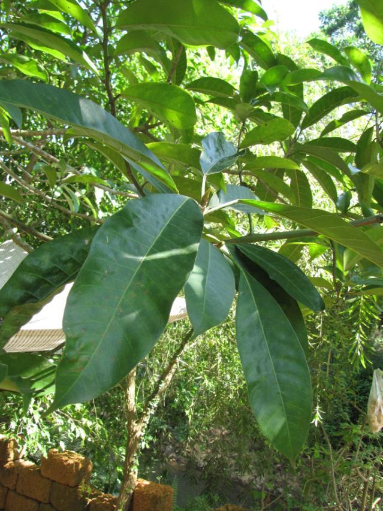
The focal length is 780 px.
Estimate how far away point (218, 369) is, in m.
4.379
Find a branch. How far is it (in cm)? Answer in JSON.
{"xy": [162, 382], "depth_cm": 379.6}
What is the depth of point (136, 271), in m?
1.651
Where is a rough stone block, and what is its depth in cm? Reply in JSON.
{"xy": [66, 467], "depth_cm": 412.6}
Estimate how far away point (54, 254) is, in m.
1.768
